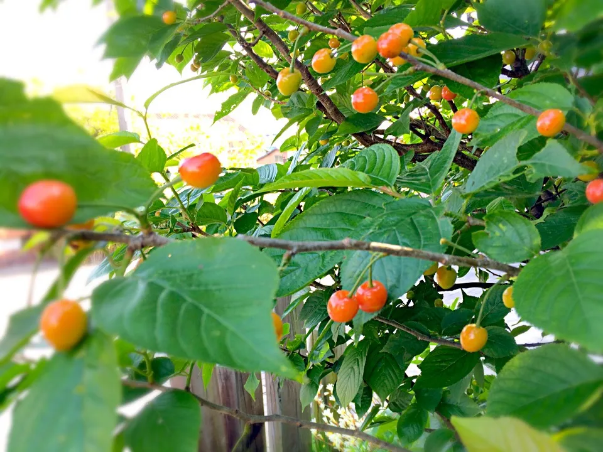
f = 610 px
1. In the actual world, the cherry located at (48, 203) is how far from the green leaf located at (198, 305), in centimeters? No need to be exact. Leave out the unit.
6
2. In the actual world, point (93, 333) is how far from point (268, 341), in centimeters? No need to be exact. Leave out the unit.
6
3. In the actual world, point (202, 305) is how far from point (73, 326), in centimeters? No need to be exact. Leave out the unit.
5
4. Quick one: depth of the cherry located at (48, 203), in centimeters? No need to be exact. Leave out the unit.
21
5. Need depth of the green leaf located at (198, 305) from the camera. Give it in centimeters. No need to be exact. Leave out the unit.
23
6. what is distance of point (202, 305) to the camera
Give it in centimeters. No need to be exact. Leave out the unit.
23
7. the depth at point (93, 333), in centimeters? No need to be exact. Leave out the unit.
22
